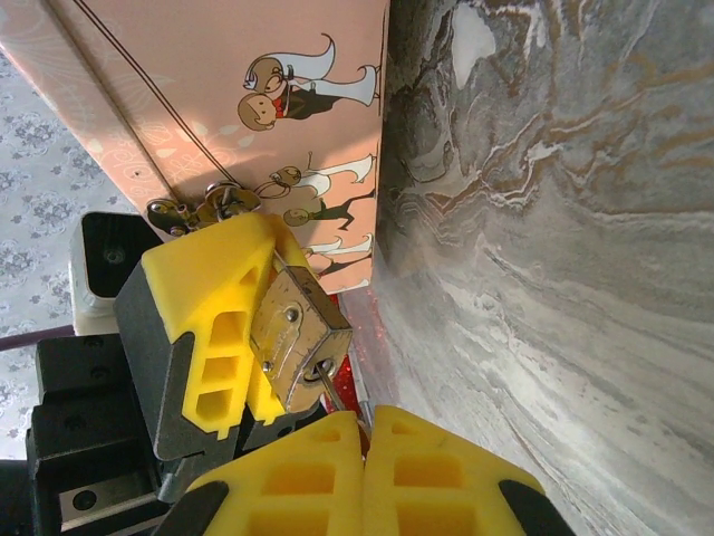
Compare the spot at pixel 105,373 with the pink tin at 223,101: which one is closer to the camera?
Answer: the pink tin at 223,101
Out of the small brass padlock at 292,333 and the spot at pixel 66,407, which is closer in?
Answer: the small brass padlock at 292,333
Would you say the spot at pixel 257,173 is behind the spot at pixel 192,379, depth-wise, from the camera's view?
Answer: yes
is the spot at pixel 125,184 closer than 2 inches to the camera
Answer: no
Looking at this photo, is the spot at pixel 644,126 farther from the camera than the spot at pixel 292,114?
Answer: no
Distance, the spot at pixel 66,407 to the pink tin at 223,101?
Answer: 4.3 inches
